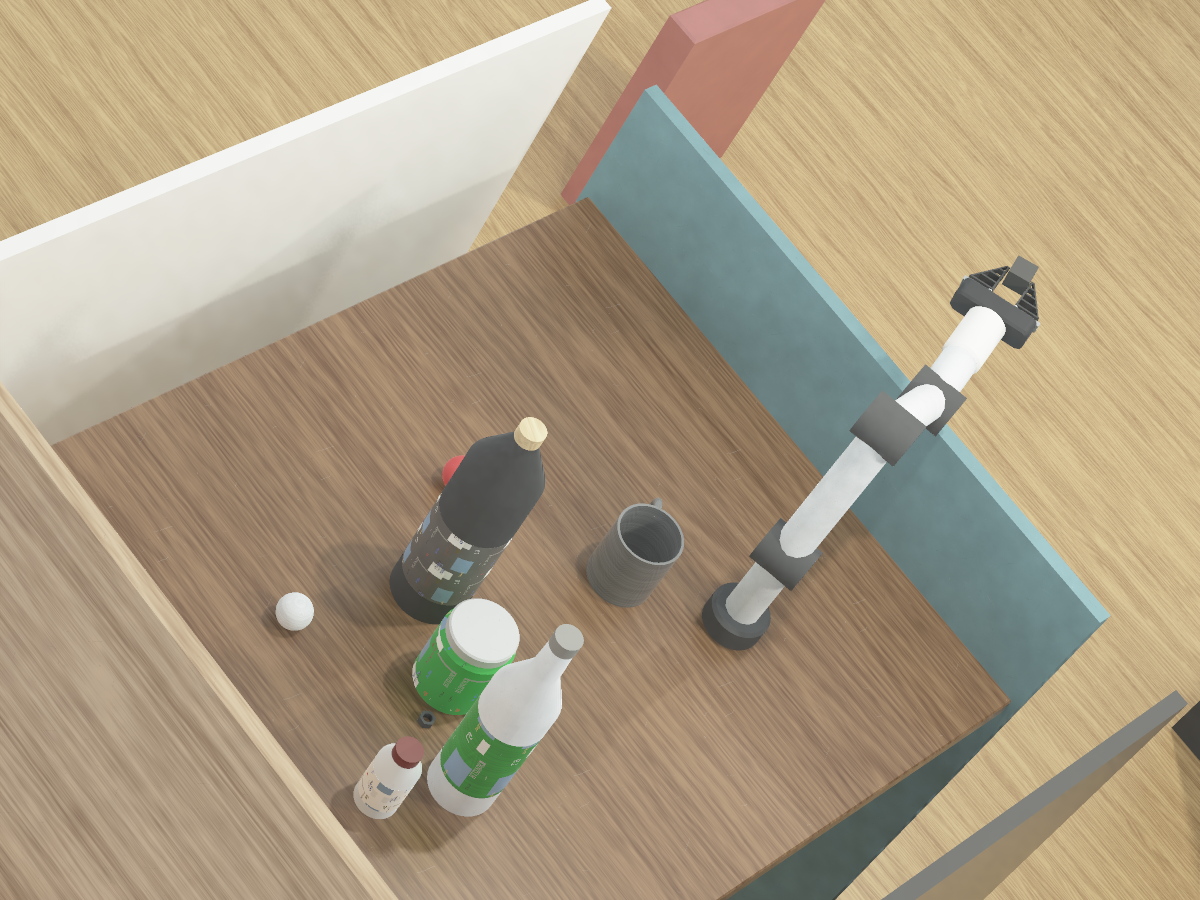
[request] Please estimate how far the bottle at column 471, row 523 lies from the block at column 1020, row 275.
A. 5.4 feet
B. 2.5 feet
C. 1.1 feet
D. 0.5 feet
[reply] B
[request] From the camera, how far is the ball at column 294, row 611?
A. 11.2 feet
B. 6.4 feet
C. 3.7 feet
[reply] A
[request] What's the depth to the mug at column 635, row 554?
A. 7.2 feet
B. 11.7 feet
[reply] B
[request] In terms of distance from the camera, does the spot at pixel column 709, row 623 exceed the spot at pixel column 102, row 719?
A. Yes
B. No
[reply] A
